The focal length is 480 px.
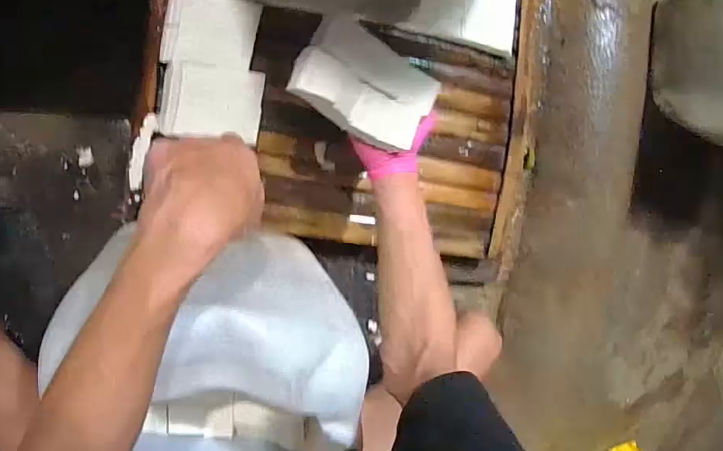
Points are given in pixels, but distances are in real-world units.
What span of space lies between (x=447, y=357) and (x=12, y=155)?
0.651 m

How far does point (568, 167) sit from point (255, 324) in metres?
0.674

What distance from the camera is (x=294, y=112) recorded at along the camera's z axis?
619 mm

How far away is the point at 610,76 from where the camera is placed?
76.4 centimetres

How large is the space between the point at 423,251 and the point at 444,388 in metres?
0.169

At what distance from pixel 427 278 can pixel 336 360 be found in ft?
0.471

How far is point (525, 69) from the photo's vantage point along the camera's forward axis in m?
0.693

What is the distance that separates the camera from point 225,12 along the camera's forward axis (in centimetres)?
55.0

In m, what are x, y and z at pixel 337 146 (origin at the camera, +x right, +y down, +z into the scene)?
(-0.033, -0.108, 0.649)

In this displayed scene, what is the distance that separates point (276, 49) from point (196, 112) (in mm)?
133

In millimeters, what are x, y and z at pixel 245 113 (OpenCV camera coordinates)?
(-147, -144, 587)

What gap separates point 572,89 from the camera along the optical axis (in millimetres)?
779

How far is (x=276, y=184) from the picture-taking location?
2.243 ft

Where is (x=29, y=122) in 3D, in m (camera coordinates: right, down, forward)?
(-0.482, -0.150, 0.567)

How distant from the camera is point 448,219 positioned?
27.97 inches

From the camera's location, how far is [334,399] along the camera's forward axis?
0.371m

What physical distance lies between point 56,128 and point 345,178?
430mm

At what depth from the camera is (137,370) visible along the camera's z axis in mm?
252
